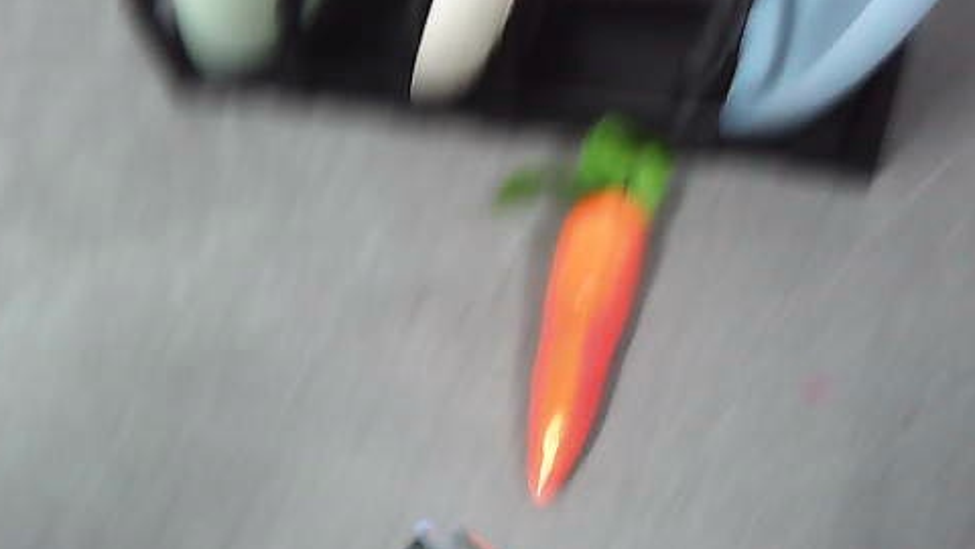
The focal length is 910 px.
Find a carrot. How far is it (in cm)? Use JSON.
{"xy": [622, 173], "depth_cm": 42.9}
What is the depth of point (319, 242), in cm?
47.6
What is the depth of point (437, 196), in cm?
48.0
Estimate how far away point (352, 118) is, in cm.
52.3
